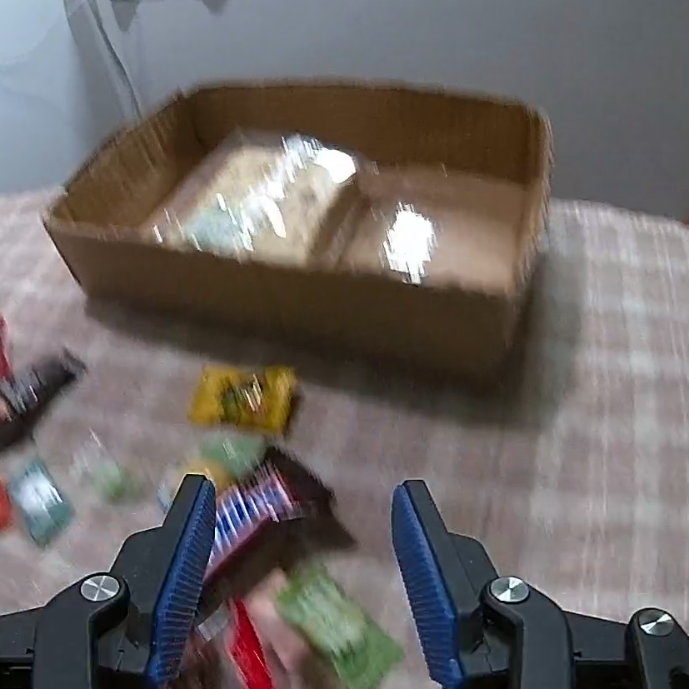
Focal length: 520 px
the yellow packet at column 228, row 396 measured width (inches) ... 1.0
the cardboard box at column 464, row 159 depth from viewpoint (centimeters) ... 29.9
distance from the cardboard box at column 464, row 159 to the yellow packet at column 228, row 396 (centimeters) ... 21.0
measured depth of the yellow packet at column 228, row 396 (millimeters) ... 235
